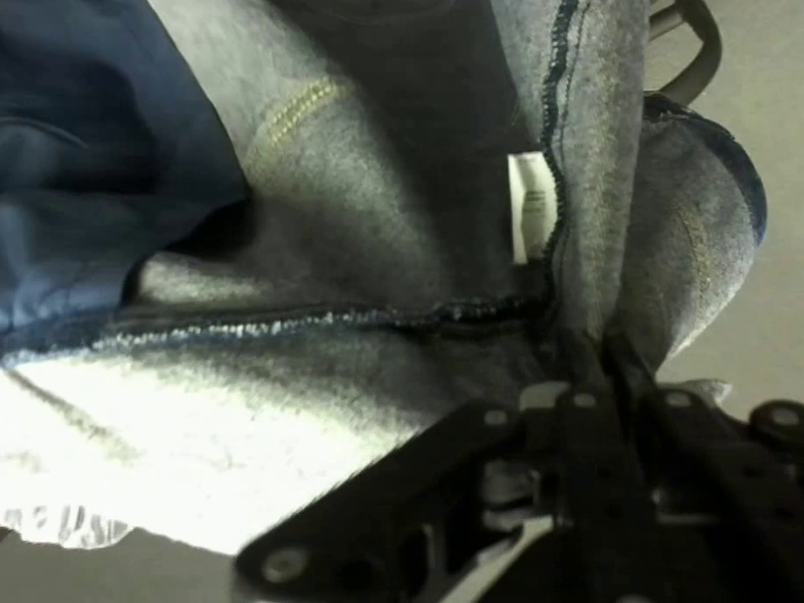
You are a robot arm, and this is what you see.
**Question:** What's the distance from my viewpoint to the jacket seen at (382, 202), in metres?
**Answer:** Approximately 0.181 m.

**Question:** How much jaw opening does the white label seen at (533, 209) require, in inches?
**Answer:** Approximately 0.5 in.

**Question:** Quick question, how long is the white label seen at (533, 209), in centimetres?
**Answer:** It's 2.9 cm long.

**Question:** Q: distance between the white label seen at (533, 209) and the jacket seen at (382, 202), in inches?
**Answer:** Straight line: 1.7 in.

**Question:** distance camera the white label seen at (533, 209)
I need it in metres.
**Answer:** 0.173 m, roughly.

